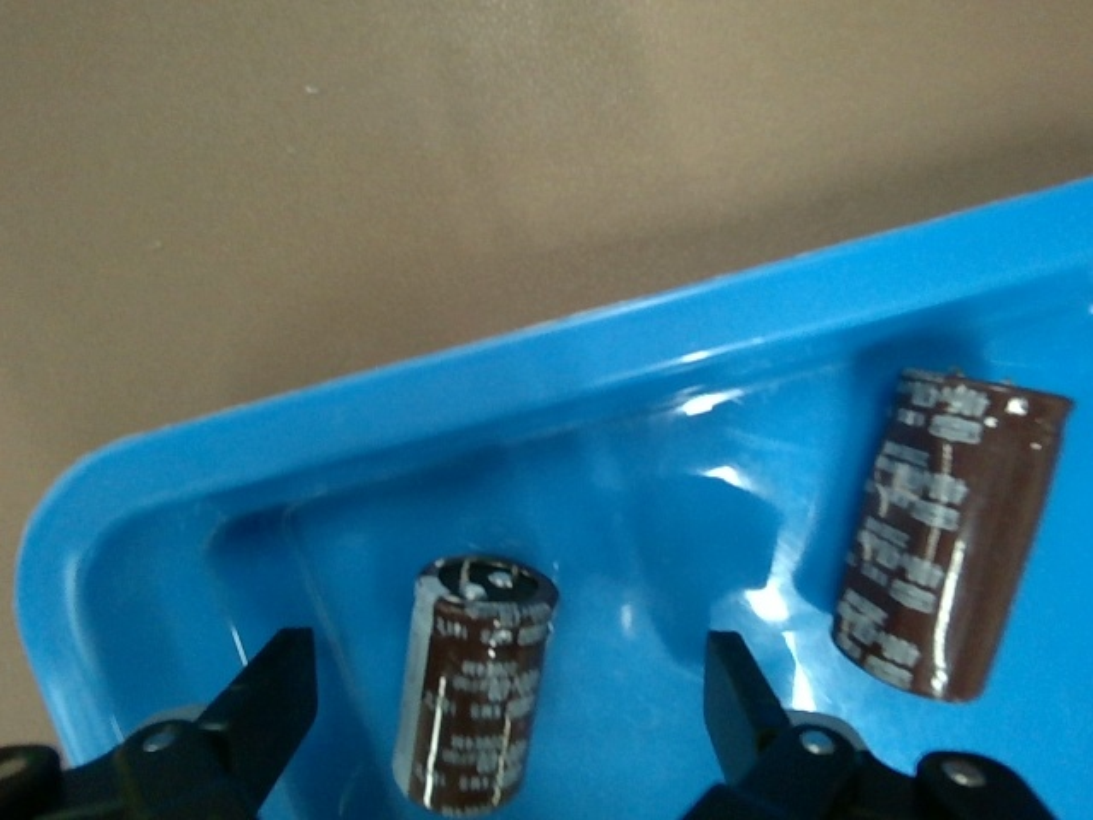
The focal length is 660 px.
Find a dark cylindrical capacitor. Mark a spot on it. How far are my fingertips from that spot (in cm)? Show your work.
Where the fingertips would meet: pixel (510, 667), depth ≈ 16.4 cm
Dark cylindrical capacitor: pixel (958, 486), depth ≈ 12.0 cm
Ahead = object depth − fingertip depth = 12.0 − 16.4 = -4.4 cm
Right of the fingertips ≈ 8.5 cm
Down from the fingertips ≈ -5.0 cm
Total distance = √(ahead² + right² + down²) = √((-4.4)² + 8.5² + (-5.0)²) = 10.8 cm
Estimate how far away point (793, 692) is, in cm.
15.6
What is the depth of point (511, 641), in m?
0.128
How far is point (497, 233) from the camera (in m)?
0.144
